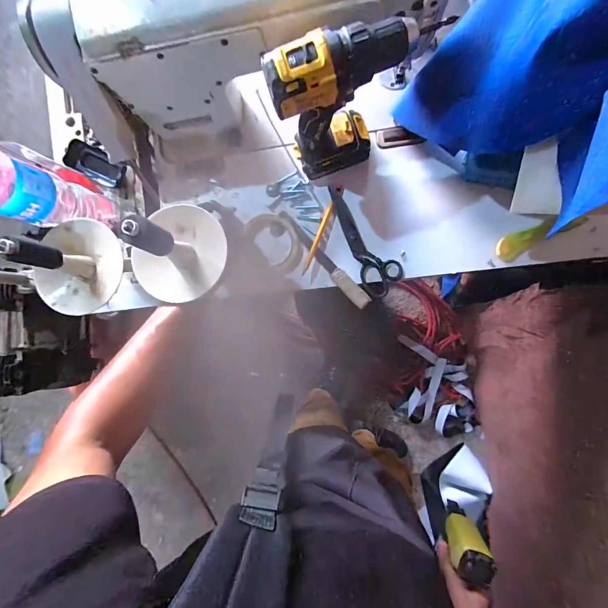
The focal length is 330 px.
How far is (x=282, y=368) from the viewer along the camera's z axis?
1287 mm

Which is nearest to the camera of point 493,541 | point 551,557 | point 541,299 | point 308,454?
point 308,454

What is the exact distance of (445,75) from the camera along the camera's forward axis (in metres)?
0.461

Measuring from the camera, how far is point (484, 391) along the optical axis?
1.105 metres

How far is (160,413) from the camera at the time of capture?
1232 mm

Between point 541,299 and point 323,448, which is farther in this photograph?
point 541,299

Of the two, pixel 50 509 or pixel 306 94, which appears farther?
pixel 306 94

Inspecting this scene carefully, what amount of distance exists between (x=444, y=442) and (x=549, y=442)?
465 millimetres

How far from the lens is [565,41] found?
0.338m

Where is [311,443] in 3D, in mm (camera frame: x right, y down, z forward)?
(10, 175, 414)

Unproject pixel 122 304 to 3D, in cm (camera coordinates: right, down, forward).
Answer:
(-32.6, 0.2, 59.1)

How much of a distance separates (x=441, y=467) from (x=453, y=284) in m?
0.689

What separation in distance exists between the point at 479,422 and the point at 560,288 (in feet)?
2.183

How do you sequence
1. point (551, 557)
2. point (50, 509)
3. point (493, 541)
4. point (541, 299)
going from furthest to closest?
point (493, 541), point (551, 557), point (541, 299), point (50, 509)

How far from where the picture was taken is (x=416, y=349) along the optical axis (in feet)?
3.928

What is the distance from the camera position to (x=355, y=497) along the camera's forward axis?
14.08 inches

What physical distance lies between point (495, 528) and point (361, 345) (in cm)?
76.6

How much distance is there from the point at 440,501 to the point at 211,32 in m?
1.471

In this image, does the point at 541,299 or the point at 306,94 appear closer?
the point at 306,94

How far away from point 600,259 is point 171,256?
2.248 feet

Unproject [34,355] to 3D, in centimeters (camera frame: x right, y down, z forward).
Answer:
(-61.7, 11.8, 75.0)

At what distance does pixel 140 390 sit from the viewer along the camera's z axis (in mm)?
351

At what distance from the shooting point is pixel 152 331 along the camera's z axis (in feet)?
1.251
